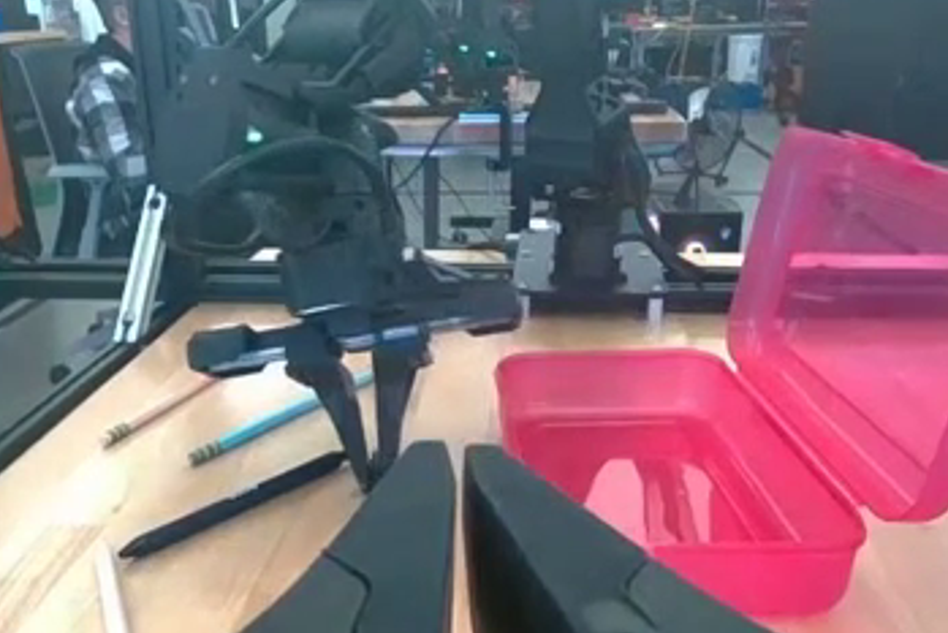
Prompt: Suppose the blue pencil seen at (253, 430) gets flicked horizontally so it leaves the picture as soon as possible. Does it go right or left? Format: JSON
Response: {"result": "left"}

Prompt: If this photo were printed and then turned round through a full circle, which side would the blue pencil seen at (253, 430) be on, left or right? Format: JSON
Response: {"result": "left"}

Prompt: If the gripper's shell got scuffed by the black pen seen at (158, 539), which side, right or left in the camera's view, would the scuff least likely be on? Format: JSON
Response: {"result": "right"}

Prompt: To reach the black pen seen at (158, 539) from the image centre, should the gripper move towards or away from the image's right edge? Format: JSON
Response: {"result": "away from"}

